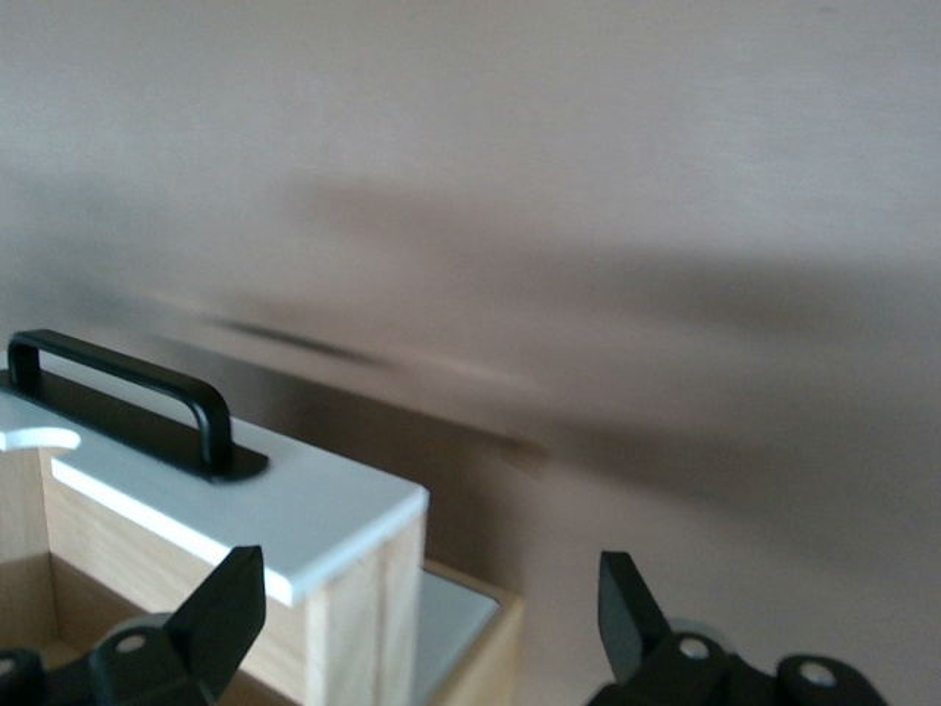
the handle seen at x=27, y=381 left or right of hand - Left.
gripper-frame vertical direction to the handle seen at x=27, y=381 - Up.
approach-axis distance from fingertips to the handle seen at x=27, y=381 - 0.14 m.
